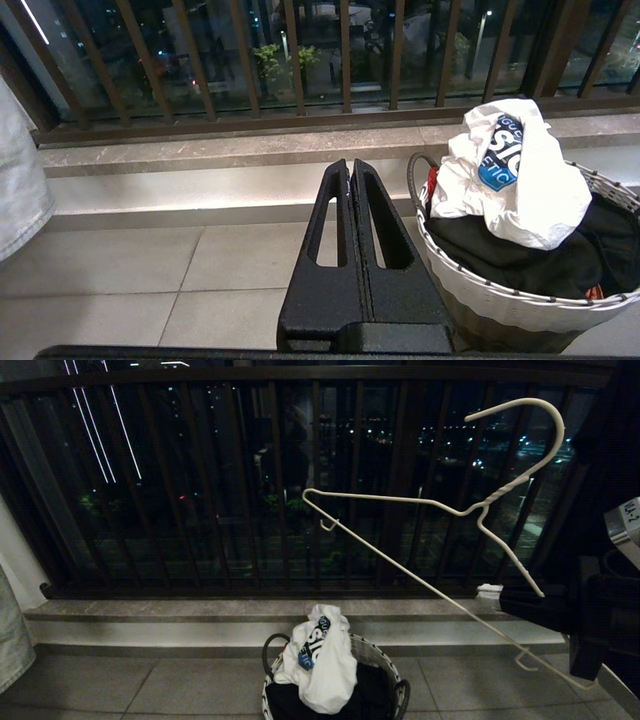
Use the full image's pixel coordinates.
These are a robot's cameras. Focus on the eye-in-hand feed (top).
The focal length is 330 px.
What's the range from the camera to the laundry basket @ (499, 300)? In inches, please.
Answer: about 19 in
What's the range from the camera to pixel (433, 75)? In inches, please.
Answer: about 34 in
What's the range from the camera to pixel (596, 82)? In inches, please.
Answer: about 35 in
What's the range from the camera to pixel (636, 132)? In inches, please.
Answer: about 32 in
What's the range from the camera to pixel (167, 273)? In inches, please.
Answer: about 37 in
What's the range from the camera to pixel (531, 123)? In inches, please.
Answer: about 22 in
